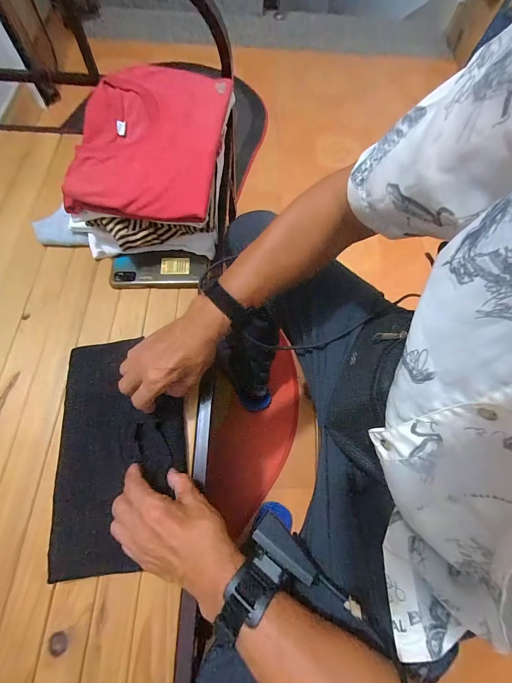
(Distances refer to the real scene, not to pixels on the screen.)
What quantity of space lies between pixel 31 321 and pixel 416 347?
0.55 meters

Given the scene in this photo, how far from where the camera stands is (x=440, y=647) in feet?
0.94

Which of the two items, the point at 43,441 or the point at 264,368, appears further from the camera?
the point at 264,368

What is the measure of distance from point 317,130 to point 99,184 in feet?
3.88

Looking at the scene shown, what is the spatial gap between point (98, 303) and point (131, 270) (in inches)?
3.07

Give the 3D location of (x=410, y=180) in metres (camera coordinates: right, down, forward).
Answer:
(0.129, -0.135, 0.249)

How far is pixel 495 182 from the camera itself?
20.6 centimetres

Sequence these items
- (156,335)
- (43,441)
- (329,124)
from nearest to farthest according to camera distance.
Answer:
1. (156,335)
2. (43,441)
3. (329,124)

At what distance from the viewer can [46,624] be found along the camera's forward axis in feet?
1.11

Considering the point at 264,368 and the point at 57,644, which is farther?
the point at 264,368

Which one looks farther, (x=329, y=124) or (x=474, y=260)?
(x=329, y=124)

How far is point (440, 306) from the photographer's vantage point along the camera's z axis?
0.21 metres

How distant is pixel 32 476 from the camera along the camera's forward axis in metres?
0.39

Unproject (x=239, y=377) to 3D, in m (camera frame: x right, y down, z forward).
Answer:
(-0.040, 0.089, 0.723)

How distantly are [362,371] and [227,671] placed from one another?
39.1 cm

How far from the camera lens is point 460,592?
284 mm

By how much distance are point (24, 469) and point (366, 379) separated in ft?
1.52

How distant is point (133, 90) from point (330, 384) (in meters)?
0.58

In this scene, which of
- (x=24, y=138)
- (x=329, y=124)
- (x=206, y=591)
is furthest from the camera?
(x=329, y=124)

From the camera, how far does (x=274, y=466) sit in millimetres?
758

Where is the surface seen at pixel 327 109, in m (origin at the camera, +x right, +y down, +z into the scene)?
(0.310, -1.013, 1.294)

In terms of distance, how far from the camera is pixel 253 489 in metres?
0.72

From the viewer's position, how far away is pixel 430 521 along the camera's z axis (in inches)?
10.70
